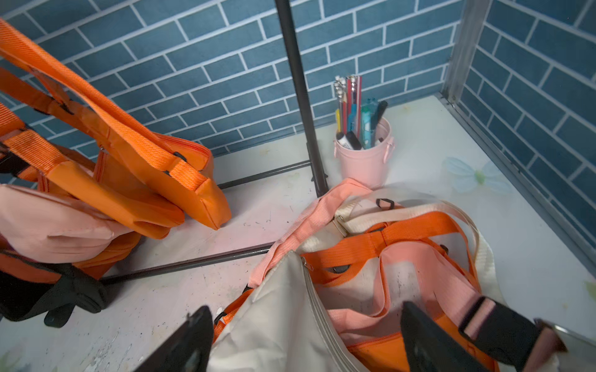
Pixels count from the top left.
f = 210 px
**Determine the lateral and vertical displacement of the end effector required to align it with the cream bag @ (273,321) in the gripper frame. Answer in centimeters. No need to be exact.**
3 cm to the left; 11 cm down

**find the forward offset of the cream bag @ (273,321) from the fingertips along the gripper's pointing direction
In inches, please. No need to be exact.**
3 in

